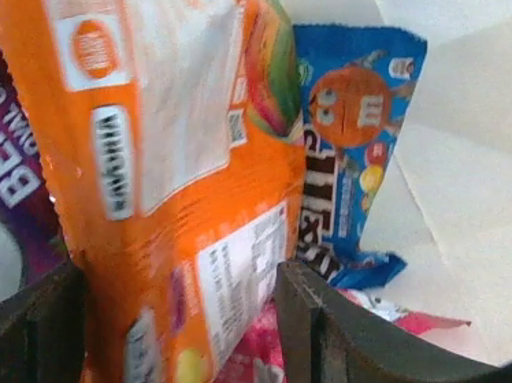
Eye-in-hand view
When pixel columns are numbered from the right, which object has the smaller column index, the orange packet located at (x=174, y=185) or the large blue packet located at (x=360, y=73)?
=> the large blue packet
Suppose the camera faces due south. Is the large blue packet located at (x=360, y=73) on the east or west side of the orange packet located at (x=174, y=185)?
=> west
